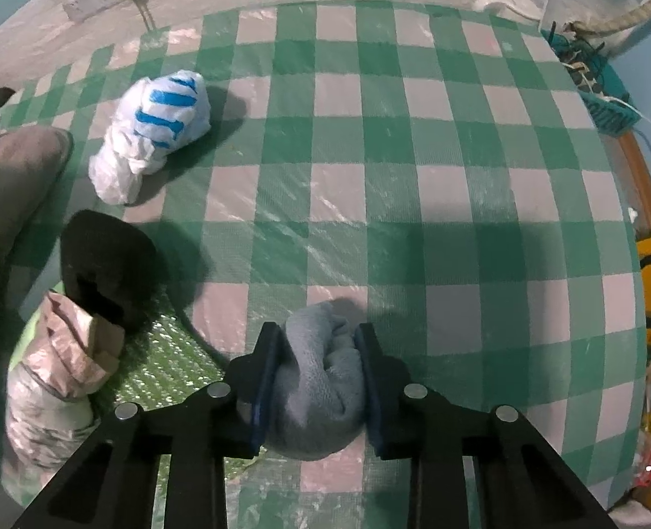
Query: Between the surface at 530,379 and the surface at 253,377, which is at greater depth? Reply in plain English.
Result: That would be the surface at 530,379.
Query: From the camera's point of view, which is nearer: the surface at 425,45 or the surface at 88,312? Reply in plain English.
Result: The nearer one is the surface at 88,312.
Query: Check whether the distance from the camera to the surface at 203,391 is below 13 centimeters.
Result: yes
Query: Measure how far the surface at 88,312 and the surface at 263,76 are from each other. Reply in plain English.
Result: Roughly 17.9 centimeters in a straight line.
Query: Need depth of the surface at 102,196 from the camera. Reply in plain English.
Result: That's 14.8 centimeters.
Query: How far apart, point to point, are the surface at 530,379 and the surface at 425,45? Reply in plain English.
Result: They're about 23.3 centimeters apart.
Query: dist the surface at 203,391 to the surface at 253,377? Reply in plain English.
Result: The distance is about 1.5 centimeters.
